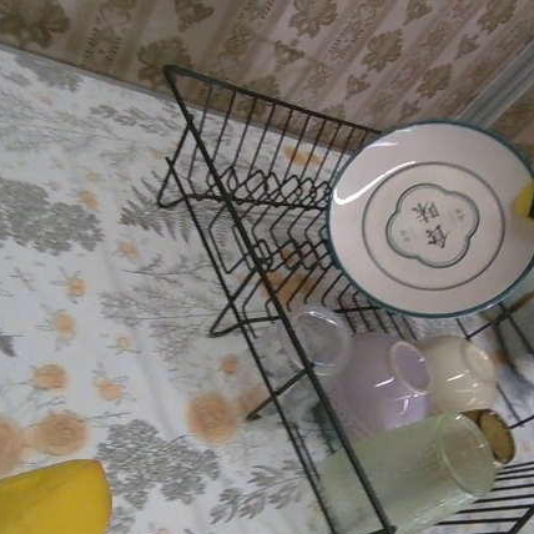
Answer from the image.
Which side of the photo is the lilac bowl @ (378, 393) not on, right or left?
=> Left
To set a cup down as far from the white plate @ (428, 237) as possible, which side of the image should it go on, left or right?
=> Left
